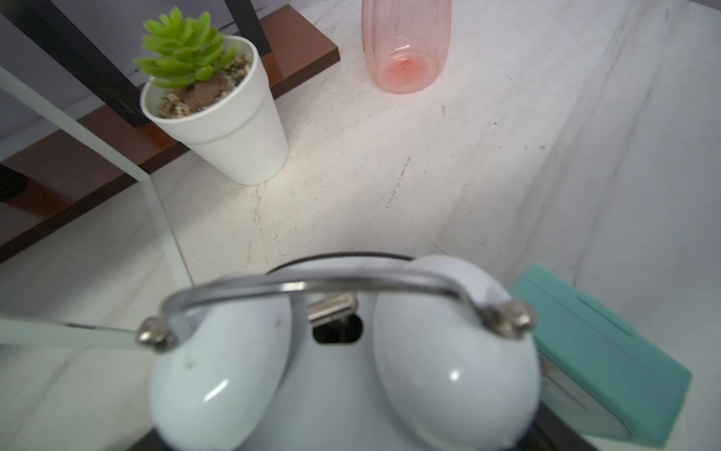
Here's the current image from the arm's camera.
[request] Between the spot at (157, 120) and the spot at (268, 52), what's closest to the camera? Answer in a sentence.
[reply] Between the spot at (268, 52) and the spot at (157, 120), the nearer to the camera turns out to be the spot at (157, 120).
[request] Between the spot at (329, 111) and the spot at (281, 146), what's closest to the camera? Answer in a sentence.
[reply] Between the spot at (281, 146) and the spot at (329, 111), the nearer to the camera turns out to be the spot at (281, 146).
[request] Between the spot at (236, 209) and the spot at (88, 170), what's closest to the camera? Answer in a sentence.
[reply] Between the spot at (88, 170) and the spot at (236, 209), the nearer to the camera turns out to be the spot at (236, 209).
